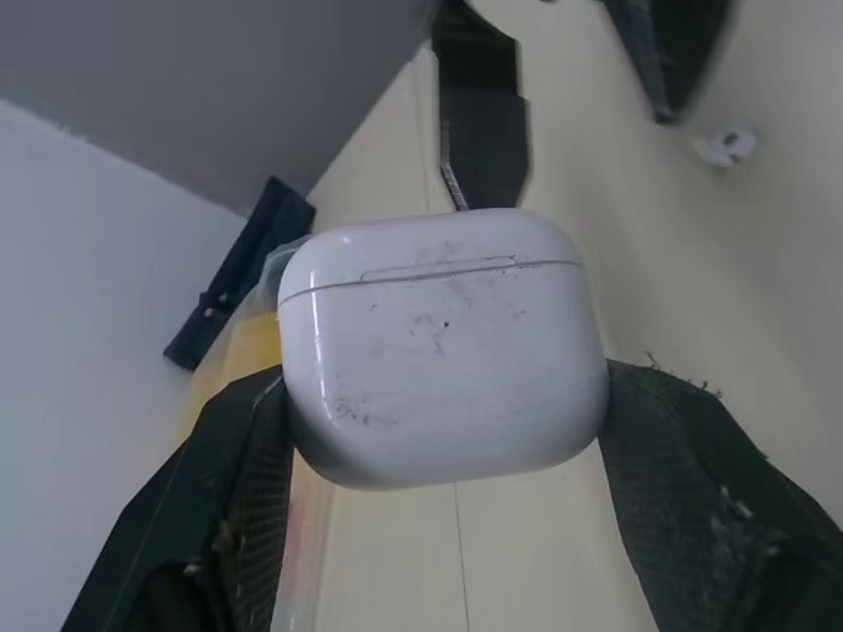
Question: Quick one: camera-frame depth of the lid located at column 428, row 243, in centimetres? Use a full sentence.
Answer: The camera sees the lid located at column 428, row 243 at a depth of 9.4 cm.

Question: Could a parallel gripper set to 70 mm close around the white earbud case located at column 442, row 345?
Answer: Yes

